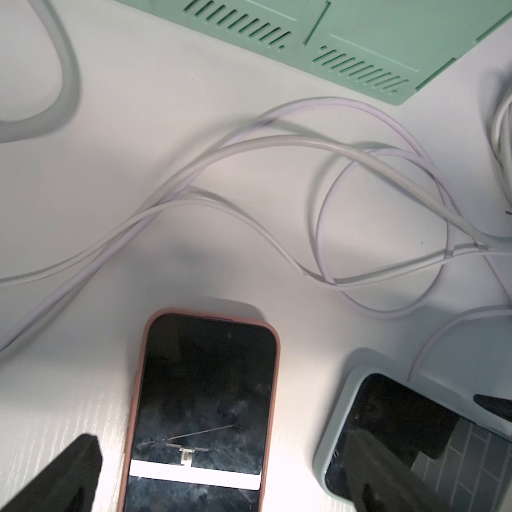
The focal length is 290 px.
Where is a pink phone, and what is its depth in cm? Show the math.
Position in the image: (196, 450)
Edges: (131, 408), (271, 425)
Span in the image = √((271 - 131)² + (425 - 408)²) = 141 px
Physical span ≈ 7.2 cm
Distance from the camera = focal length × physical span / span in the image = 290 × 7.2 / 141 = 14.8 cm
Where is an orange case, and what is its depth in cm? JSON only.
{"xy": [170, 310], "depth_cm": 14.8}
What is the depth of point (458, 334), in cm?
19.7
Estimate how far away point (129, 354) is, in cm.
14.6
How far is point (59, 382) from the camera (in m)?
0.138
